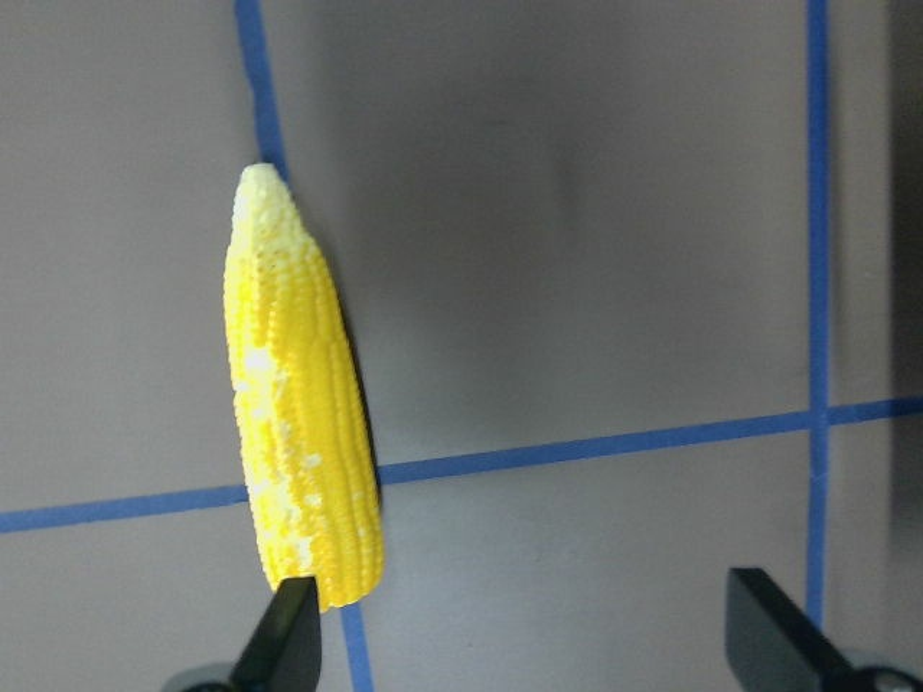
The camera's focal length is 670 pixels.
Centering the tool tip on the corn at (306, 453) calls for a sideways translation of 2.9 inches to the left.
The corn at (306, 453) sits 10.2 inches from the camera.
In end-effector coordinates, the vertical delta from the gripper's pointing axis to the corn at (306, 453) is 0.2 inches up.
